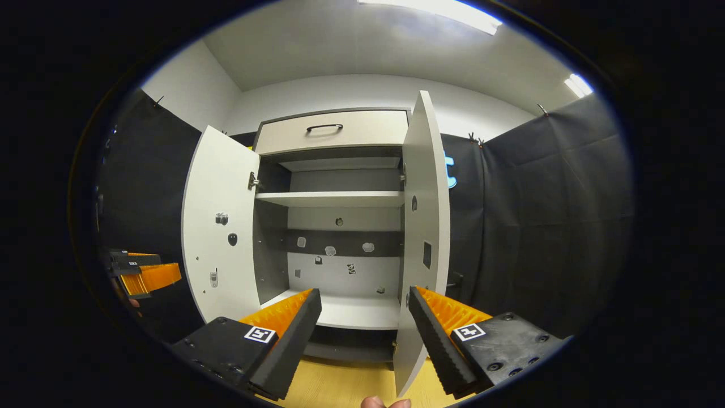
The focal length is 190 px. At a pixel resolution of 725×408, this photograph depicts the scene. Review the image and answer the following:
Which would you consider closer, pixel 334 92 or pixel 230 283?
pixel 230 283

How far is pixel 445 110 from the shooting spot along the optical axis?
3.704 ft

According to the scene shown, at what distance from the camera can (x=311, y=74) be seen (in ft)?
3.892

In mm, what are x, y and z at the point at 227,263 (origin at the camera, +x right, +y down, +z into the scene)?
(-371, 169, 370)

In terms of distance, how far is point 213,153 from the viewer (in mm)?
309

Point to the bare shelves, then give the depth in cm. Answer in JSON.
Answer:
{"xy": [331, 198], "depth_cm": 52.2}

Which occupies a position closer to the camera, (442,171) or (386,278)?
(442,171)

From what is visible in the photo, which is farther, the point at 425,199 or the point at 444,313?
the point at 425,199

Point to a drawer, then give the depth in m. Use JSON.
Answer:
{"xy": [331, 131], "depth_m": 0.499}

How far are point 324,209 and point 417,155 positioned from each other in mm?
556

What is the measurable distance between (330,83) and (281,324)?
173.0 cm

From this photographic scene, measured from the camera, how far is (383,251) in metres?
0.760

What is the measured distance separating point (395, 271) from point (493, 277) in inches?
25.53

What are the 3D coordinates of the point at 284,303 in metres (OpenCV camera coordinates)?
(-0.059, 0.080, 0.108)

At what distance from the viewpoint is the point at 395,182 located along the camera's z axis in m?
0.769

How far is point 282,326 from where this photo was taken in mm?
81

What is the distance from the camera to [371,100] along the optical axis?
1157 mm

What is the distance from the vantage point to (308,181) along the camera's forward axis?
0.773 m

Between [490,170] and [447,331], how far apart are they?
125.6 cm
